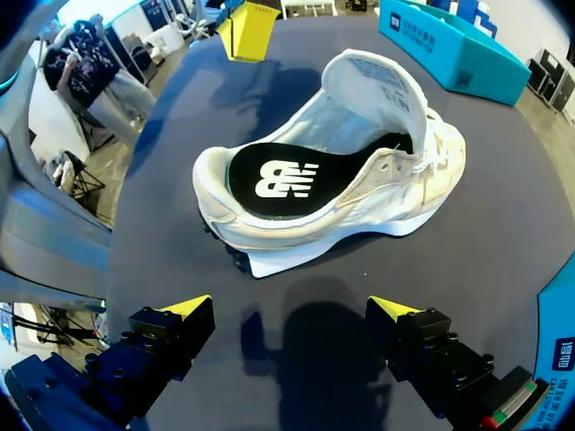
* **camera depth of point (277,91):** 12.7 in
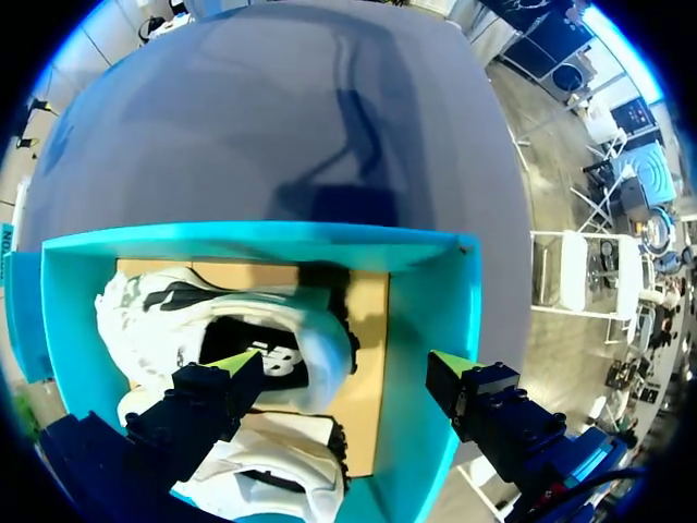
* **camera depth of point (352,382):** 8.7 in
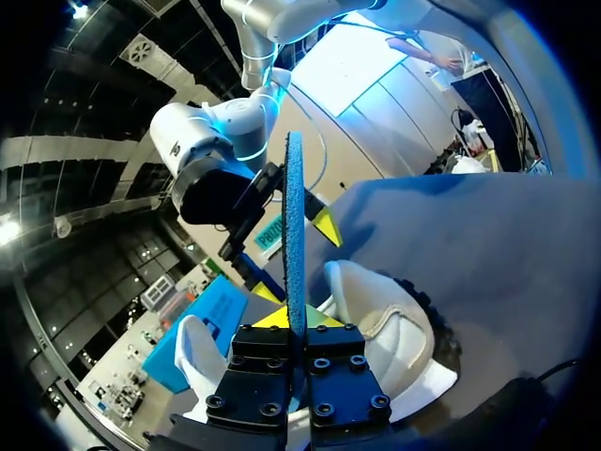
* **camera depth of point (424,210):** 11.1 in
